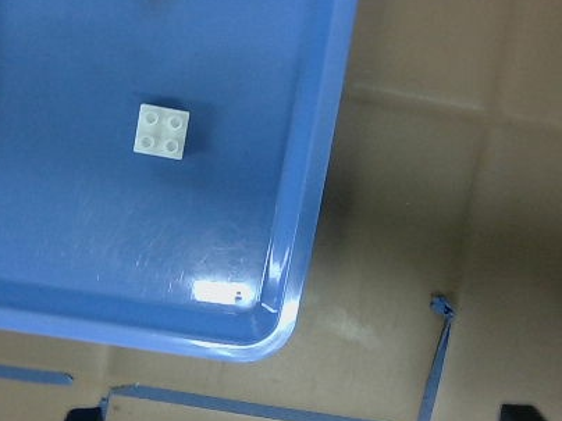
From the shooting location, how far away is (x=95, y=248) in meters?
0.449

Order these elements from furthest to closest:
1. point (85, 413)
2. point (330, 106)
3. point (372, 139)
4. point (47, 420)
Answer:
point (47, 420) > point (372, 139) > point (330, 106) > point (85, 413)

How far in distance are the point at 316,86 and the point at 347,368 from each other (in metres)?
0.212

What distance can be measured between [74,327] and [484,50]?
325 millimetres

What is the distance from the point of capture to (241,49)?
1.397ft

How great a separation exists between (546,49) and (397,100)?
0.340ft

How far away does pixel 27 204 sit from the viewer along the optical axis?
43.7 centimetres

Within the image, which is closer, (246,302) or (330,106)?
(330,106)

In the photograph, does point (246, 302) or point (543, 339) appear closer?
point (246, 302)

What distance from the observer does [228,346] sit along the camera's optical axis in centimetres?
42.9

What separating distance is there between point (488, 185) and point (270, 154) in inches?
6.07

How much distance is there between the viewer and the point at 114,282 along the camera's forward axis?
45.4 centimetres

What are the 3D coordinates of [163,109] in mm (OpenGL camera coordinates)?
(-76, 66, -418)

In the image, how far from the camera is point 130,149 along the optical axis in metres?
0.435

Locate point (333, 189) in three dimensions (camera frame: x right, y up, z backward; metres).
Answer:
(0.036, 0.015, -0.457)

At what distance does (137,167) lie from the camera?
43.9 centimetres

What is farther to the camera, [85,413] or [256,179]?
[256,179]

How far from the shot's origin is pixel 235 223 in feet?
1.499

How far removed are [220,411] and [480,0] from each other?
34.7cm

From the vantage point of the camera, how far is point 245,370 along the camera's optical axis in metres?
0.489

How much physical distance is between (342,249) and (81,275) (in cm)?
18.4

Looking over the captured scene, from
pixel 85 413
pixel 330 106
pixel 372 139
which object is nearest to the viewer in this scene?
pixel 85 413

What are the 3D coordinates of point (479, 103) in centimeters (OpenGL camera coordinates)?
(13.5, 7.3, -44.4)
